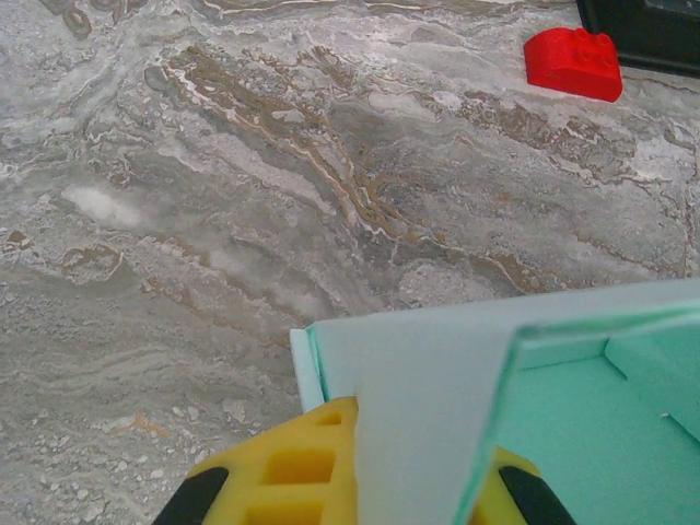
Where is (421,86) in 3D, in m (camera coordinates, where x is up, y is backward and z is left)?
(0.102, -0.247, -0.038)

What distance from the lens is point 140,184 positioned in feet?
0.63

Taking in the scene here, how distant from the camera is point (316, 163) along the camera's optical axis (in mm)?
215

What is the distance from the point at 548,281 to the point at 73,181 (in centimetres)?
23.2

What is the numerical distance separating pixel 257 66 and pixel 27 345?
0.17 metres

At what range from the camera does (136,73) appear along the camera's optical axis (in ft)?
0.68

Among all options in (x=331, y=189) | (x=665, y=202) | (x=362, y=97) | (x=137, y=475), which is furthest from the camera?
(x=665, y=202)

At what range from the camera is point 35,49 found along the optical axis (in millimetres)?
200

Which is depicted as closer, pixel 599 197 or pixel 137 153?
pixel 137 153

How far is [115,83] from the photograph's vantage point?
0.668 feet

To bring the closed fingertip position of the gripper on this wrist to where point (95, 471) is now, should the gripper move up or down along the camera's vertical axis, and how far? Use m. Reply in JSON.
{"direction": "down", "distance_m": 0.041}

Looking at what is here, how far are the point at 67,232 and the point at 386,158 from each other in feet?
0.50

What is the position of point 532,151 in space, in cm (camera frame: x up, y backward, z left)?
(6.6, -25.1, -10.4)

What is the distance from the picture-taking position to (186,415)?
16.7 cm

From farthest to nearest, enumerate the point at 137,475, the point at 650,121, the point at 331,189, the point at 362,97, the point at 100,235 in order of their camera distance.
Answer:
the point at 650,121
the point at 362,97
the point at 331,189
the point at 100,235
the point at 137,475

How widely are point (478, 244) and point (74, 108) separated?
0.20 meters

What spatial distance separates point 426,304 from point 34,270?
167 millimetres

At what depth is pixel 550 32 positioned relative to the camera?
0.865ft

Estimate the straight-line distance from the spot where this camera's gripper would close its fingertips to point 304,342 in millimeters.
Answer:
87

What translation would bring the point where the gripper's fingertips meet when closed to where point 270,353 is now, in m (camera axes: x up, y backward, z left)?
(-0.003, -0.089, 0.037)

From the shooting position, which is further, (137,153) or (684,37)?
(684,37)

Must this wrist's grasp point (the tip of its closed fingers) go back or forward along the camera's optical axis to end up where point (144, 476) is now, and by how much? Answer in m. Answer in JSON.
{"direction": "forward", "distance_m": 0.064}

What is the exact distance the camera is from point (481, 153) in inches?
9.50

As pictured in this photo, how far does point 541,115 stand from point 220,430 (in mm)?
248

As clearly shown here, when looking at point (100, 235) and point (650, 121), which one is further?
point (650, 121)

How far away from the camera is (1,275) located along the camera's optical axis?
167 millimetres

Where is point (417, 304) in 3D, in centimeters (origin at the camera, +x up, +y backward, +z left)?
(-2.0, -20.4, -2.9)
